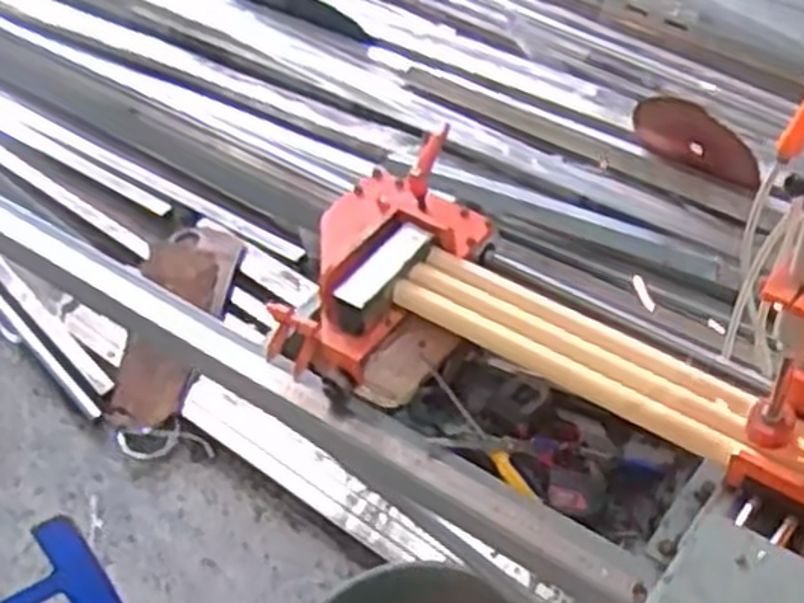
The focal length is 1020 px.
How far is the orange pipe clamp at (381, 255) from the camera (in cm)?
112.2
